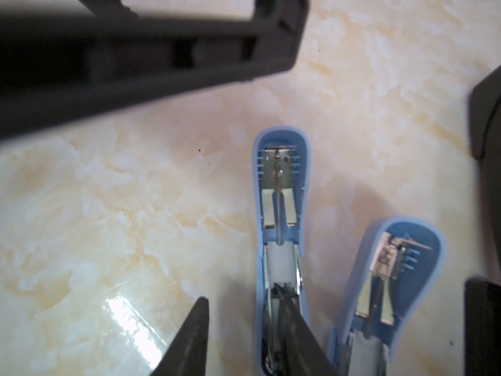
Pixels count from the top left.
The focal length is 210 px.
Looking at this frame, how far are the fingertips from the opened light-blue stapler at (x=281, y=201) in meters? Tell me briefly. approx 0.050 meters
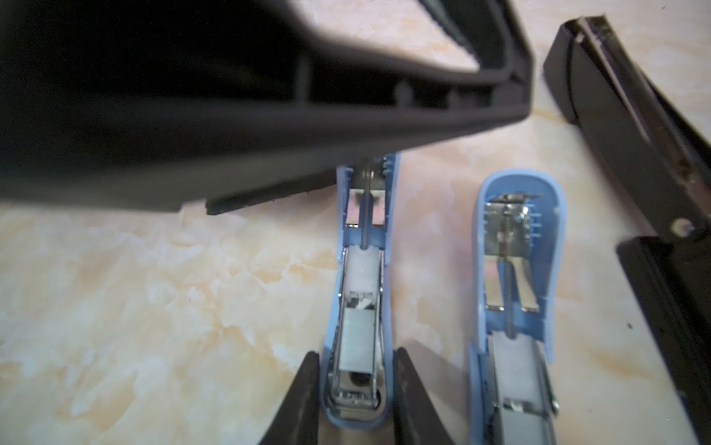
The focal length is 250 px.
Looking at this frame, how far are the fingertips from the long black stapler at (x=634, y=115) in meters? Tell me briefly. approx 0.161 meters
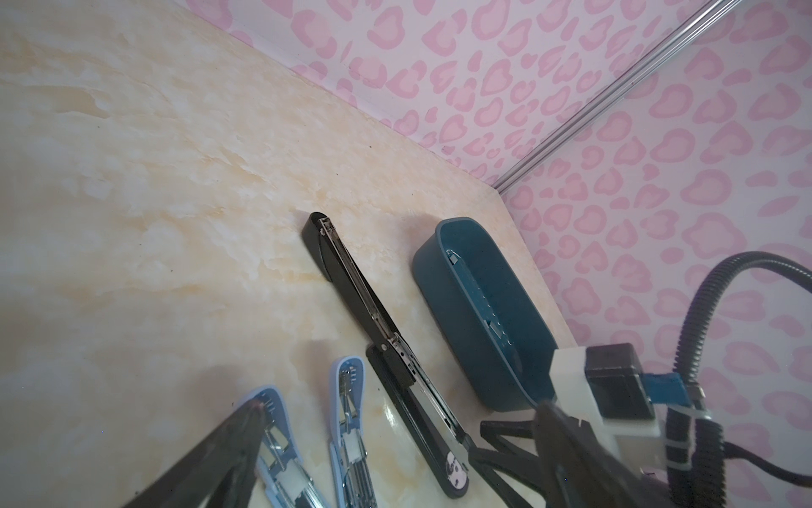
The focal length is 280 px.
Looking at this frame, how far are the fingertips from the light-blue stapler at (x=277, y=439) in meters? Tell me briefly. approx 0.130 meters
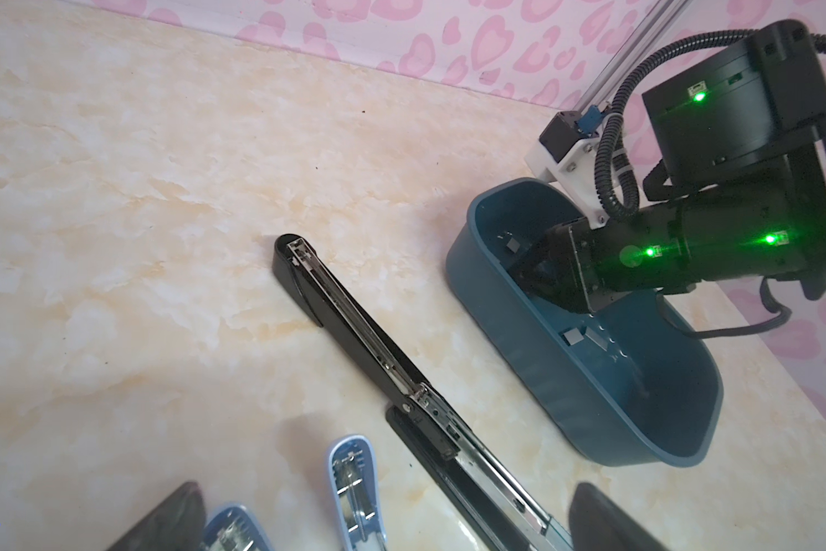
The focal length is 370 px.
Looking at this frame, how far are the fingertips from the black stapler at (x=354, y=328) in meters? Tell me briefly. approx 0.164 meters
